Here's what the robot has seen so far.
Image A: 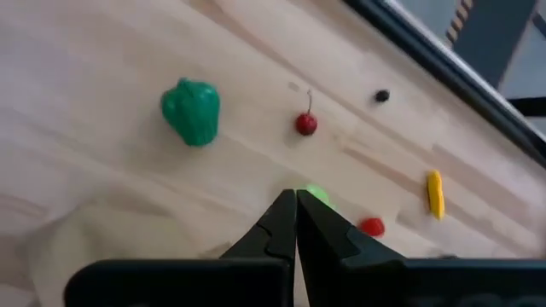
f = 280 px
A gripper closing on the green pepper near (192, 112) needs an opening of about 0.045 metres.
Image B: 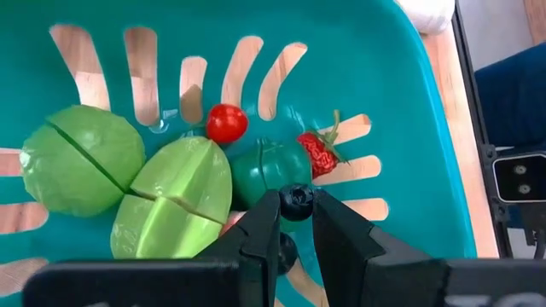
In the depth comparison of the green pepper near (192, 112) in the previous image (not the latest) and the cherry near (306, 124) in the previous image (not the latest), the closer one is the green pepper.
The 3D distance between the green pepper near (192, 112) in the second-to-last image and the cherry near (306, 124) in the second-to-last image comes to 0.118 metres.
